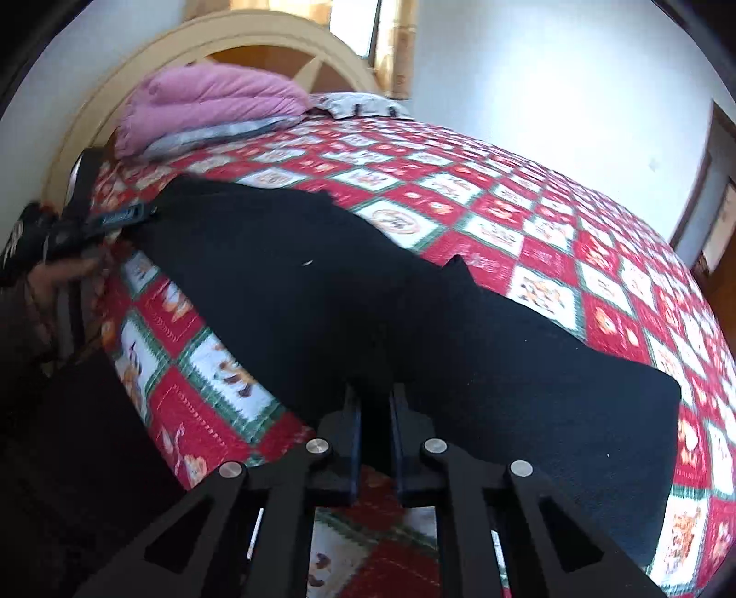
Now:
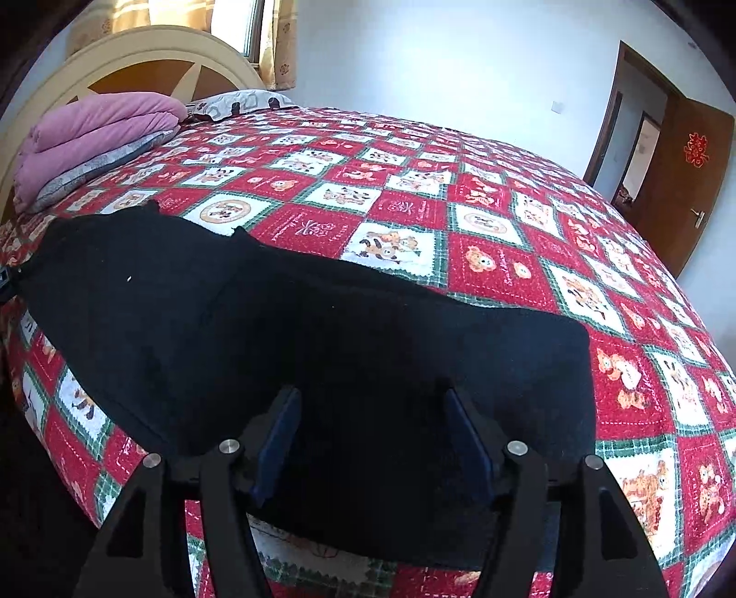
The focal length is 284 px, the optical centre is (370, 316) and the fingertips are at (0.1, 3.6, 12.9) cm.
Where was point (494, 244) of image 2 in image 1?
[613, 309]
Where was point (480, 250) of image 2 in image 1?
[604, 312]
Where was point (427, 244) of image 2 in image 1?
[568, 299]
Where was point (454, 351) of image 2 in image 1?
[598, 392]
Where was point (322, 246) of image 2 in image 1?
[494, 282]
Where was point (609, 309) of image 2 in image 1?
[684, 382]
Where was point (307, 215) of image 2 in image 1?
[472, 246]
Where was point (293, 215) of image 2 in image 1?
[461, 244]
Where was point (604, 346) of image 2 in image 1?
[679, 411]
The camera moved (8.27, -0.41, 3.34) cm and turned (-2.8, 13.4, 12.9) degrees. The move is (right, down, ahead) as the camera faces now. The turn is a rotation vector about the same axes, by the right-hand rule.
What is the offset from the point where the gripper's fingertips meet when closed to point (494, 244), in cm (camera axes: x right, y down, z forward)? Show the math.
Same point in image 1: (613, 309)
Lens distortion: too large to triangulate
Depth ~ 25.8 cm
Right of the camera ~ 12.3 cm
Down from the camera ~ -7.3 cm
From the fingertips = (right, down, depth) - fingertips = (12.3, -7.3, 25.8) - (0.1, 3.6, 12.9) = (12.2, -10.9, 12.9) cm
Between the fingers? no
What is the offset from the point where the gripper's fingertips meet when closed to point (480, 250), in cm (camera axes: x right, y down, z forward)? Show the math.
Same point in image 1: (604, 312)
Lens distortion: too large to triangulate
Depth ~ 24.4 cm
Right of the camera ~ 10.2 cm
Down from the camera ~ -6.2 cm
From the fingertips = (right, down, depth) - fingertips = (10.2, -6.2, 24.4) - (0.1, 3.6, 12.9) = (10.1, -9.8, 11.5) cm
Between the fingers? no
